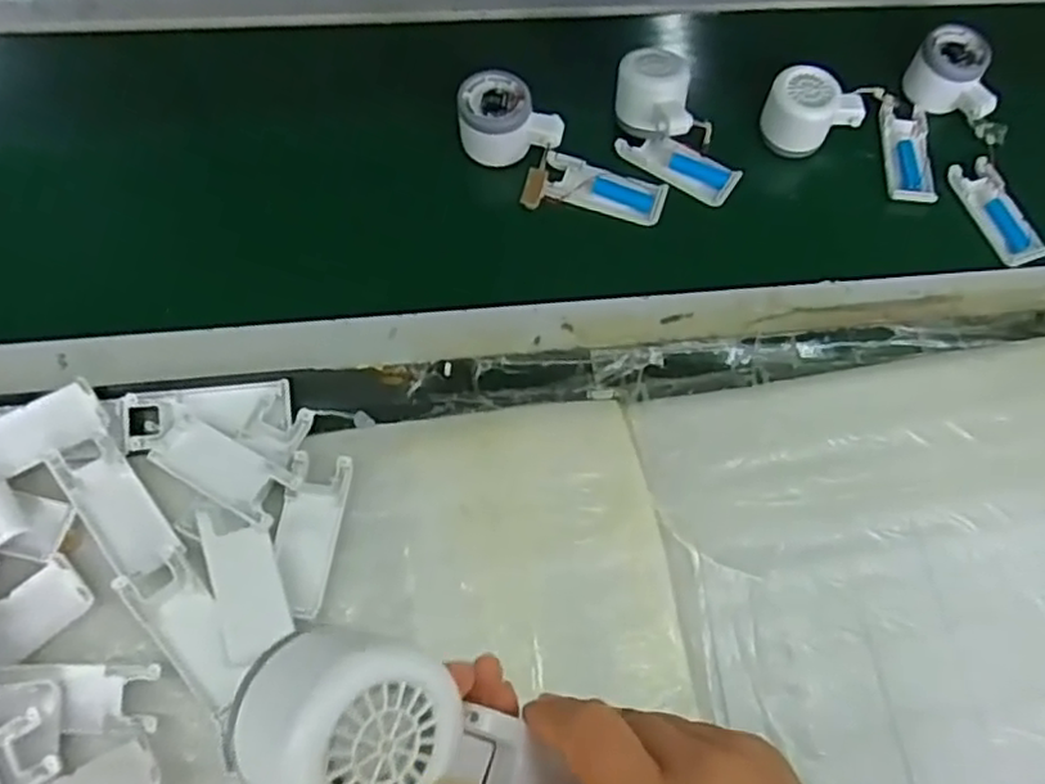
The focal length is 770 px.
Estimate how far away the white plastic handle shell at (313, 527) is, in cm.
50.2
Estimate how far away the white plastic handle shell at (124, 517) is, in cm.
49.4
